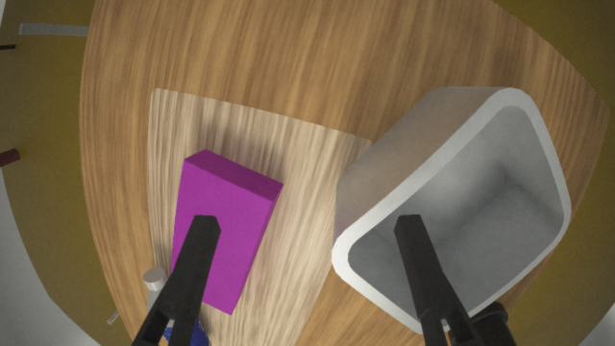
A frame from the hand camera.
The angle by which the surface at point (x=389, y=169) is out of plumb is 0°.
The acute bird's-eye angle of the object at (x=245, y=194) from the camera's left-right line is 68°.
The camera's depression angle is 70°.
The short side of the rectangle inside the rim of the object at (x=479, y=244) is 0.11 m.
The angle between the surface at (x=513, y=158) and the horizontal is 90°.
